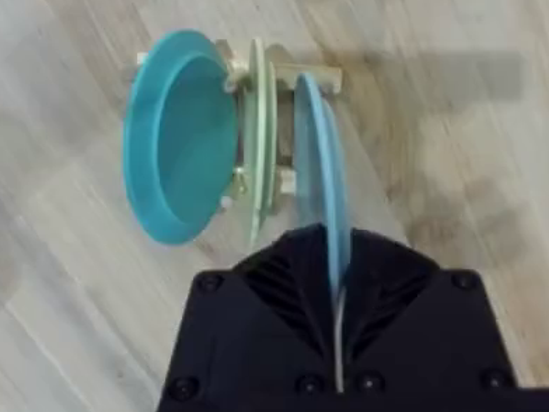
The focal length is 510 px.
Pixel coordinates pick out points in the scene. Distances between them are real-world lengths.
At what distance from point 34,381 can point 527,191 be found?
39.6 cm

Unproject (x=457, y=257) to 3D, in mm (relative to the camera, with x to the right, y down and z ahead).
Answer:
(136, 38, 368)

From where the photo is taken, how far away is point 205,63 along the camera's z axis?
0.898 feet

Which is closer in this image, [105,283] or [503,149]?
[503,149]

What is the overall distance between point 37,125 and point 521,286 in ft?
1.183

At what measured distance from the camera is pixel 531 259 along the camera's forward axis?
366 millimetres

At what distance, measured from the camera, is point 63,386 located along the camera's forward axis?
41.4 centimetres

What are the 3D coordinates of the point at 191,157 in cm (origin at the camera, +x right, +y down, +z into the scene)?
(-4.3, -2.5, 27.3)

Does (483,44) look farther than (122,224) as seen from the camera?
No

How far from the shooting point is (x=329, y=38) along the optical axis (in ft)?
1.073

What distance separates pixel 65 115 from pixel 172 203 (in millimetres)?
135

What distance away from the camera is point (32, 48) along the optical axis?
33.8 cm

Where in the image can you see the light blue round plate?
(320, 171)

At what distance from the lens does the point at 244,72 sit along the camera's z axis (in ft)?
1.031

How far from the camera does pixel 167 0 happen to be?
0.325 meters

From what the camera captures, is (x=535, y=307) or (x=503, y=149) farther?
(x=535, y=307)

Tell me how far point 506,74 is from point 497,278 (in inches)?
5.91

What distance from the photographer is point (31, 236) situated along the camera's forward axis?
377mm
